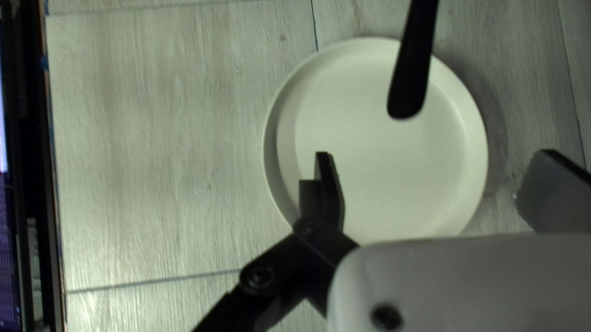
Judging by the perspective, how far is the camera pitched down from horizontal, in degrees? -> 85°
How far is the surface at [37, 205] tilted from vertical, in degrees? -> 88°
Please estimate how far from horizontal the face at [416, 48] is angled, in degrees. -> 39°
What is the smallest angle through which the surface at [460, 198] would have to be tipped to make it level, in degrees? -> 26°
